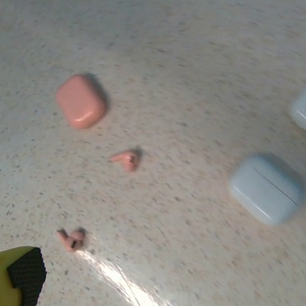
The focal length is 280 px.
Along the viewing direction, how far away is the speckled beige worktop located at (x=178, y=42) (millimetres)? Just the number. 299
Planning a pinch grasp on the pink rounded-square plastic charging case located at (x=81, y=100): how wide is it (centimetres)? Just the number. 4.4
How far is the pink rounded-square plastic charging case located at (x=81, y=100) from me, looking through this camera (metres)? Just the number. 0.291
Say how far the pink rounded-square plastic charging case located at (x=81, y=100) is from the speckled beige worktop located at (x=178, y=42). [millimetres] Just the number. 122
